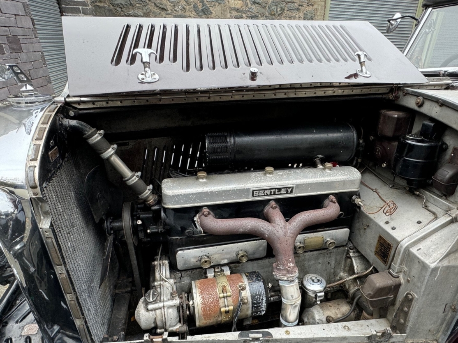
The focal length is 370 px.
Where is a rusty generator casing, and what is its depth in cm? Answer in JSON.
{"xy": [228, 298], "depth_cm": 118.8}
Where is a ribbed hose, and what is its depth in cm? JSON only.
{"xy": [350, 277], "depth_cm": 134.0}
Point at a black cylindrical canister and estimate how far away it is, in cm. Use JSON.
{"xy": [281, 145], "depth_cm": 129.2}
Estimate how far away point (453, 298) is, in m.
1.12
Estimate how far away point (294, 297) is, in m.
1.17
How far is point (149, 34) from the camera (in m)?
1.25
